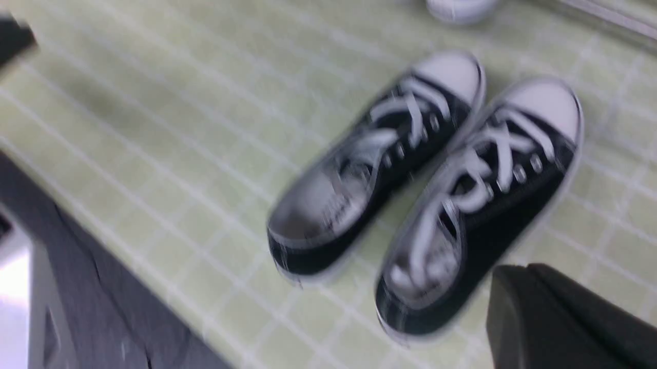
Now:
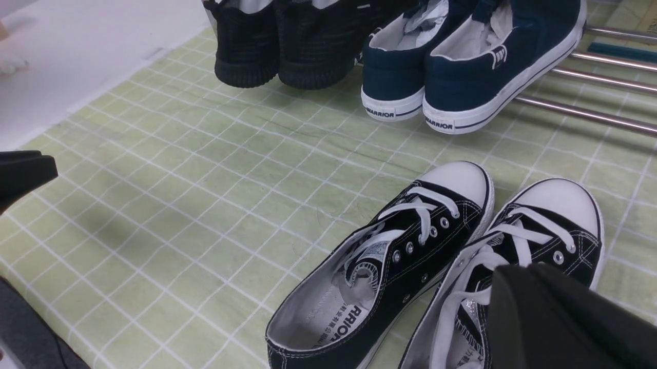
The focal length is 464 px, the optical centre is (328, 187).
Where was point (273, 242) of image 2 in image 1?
[265, 125]
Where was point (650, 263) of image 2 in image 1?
[617, 165]
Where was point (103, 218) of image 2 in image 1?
[88, 89]
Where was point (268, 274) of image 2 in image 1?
[262, 158]
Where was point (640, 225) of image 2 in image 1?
[617, 127]
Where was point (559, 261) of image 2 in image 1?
[538, 170]
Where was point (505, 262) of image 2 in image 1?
[487, 169]
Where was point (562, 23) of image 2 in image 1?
out of view
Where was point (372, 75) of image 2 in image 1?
out of view
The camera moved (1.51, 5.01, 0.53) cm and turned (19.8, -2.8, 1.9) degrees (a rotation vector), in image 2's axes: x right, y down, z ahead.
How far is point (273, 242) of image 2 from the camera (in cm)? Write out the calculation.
Match in image 1: (265, 125)
Lens distortion: small
Corrected for the turn = (265, 125) rotated by (-19.8, 2.8, -1.9) degrees = (288, 289)
Disparity in y = 289 - 242 = 47 px
Pixels from centre = 289 - 187 = 102 px
Depth = (focal length * move down - pixels from centre * move ahead) / disparity = (464 * 5.01 - 102 * 0.53) / 47 = (2324.64 - 54.06) / 47 = 2270.58 / 47 = 48.3 cm
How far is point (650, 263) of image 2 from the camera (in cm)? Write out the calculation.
Match in image 1: (617, 165)
Lens distortion: small
Corrected for the turn = (617, 165) rotated by (-19.8, 2.8, -1.9) degrees = (665, 321)
Disparity in y = 321 - 263 = 58 px
Pixels from centre = 321 - 187 = 134 px
Depth = (focal length * move down - pixels from centre * move ahead) / disparity = (464 * 5.01 - 134 * 0.53) / 58 = (2324.64 - 71.02) / 58 = 2253.62 / 58 = 38.9 cm
